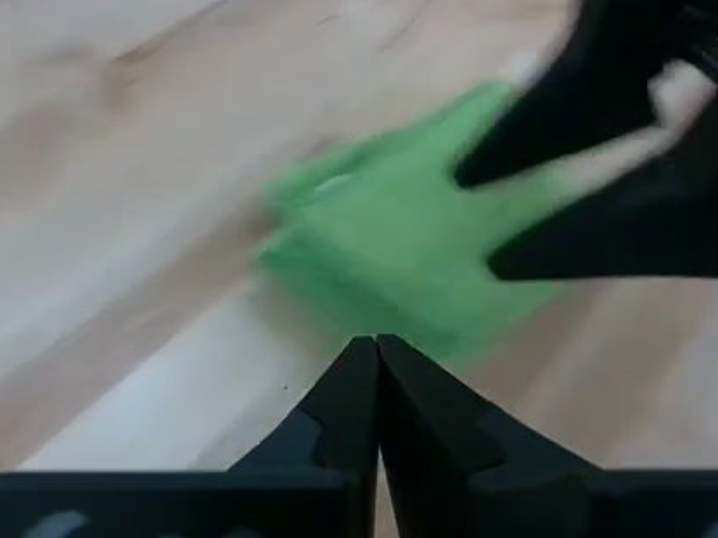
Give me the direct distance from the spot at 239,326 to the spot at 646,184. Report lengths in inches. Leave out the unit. 6.5
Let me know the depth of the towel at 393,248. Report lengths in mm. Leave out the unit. 241
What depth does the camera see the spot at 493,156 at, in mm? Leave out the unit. 194
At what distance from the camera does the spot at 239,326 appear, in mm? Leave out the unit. 243
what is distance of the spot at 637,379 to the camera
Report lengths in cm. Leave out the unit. 28.6
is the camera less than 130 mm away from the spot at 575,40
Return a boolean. False
